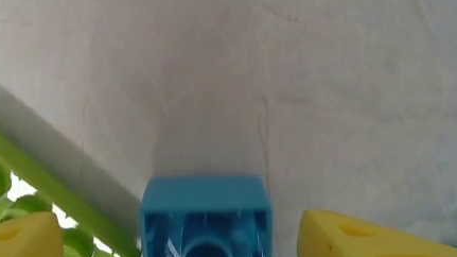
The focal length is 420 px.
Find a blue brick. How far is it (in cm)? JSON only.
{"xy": [206, 225], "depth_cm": 10.3}
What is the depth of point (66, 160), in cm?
12.4
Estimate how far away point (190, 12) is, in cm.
11.5
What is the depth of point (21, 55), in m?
0.12
